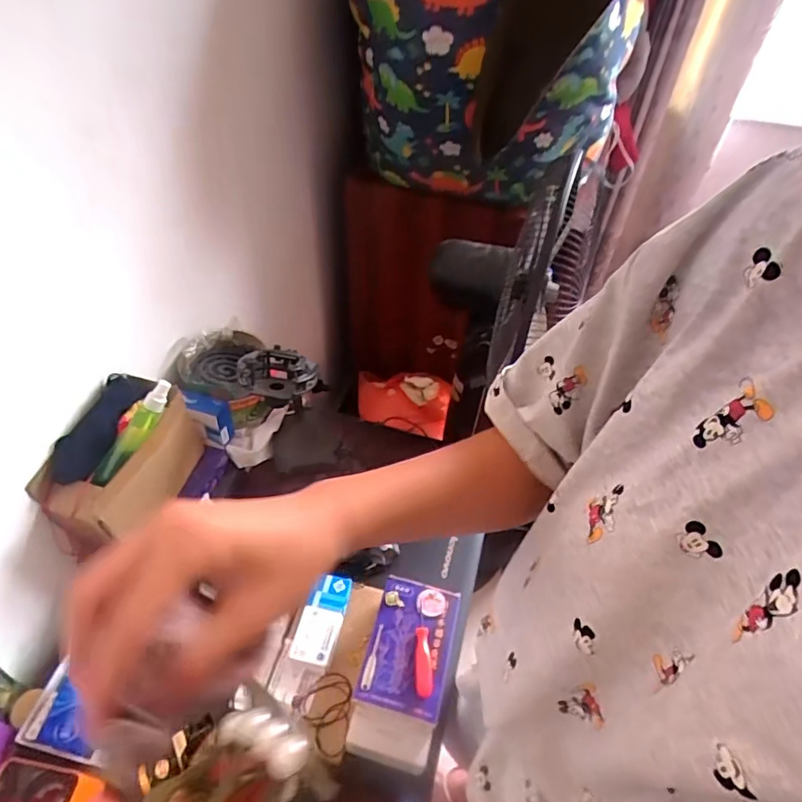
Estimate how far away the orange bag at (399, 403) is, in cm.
135.1
